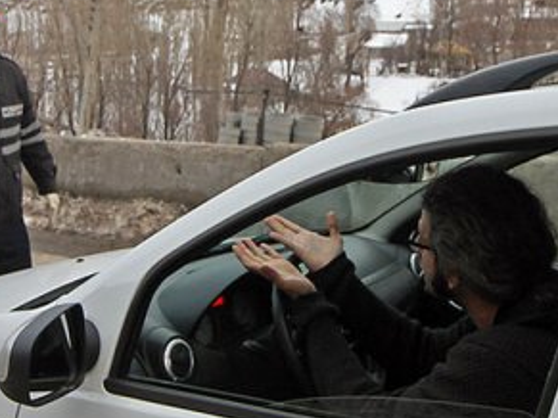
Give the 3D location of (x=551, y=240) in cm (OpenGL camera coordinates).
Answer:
(61, -7, -194)

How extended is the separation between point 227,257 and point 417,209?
0.96 meters

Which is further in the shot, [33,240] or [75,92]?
[75,92]

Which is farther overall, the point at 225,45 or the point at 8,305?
the point at 225,45

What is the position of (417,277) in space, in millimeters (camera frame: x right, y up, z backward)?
(472, -235, -2948)

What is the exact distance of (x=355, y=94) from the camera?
82.4ft

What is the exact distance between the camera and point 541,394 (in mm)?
1401

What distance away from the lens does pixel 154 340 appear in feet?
6.23

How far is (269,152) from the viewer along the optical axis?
8.49m

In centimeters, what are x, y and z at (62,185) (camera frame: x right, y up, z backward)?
(-242, 27, -937)

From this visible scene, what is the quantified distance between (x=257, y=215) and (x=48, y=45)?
22.1 metres

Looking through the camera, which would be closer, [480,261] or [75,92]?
[480,261]

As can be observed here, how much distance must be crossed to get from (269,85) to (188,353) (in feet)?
66.3

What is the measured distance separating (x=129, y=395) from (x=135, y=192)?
7464 millimetres

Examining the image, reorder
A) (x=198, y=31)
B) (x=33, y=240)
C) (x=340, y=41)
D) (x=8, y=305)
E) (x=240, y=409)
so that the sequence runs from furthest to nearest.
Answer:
(x=340, y=41) → (x=198, y=31) → (x=33, y=240) → (x=8, y=305) → (x=240, y=409)

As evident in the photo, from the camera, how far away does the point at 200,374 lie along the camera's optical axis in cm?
201

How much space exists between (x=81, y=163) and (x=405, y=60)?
3214cm

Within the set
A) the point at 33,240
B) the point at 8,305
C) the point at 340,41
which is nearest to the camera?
the point at 8,305

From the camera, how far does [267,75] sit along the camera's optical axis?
21.9 meters

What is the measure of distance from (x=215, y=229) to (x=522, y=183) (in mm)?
765

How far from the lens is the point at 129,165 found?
9.11 metres

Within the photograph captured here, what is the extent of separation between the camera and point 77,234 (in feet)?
27.6

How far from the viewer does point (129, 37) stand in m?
21.4
